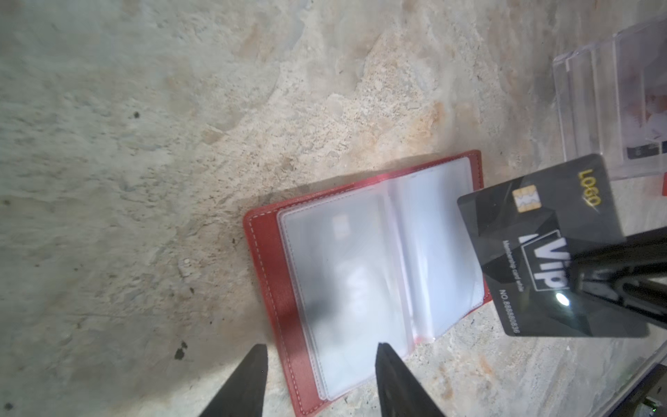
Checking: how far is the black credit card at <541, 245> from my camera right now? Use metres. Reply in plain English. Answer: The z-distance from the camera to the black credit card at <541, 245> is 0.12 m.
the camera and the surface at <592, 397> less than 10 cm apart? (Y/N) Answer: N
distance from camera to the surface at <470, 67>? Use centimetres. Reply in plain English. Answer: The surface at <470, 67> has a depth from the camera of 16 cm.
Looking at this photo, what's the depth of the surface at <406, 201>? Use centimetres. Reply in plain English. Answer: From the viewpoint of this photo, the surface at <406, 201> is 14 cm away.
